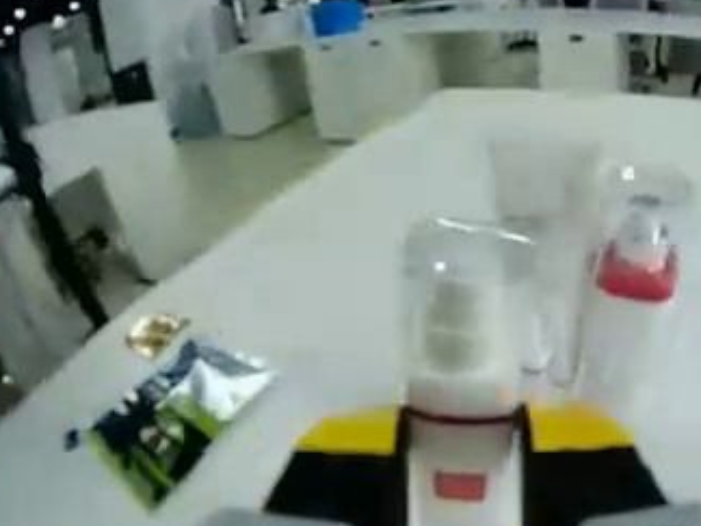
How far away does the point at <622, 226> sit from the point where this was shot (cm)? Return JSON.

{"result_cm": 16.9}

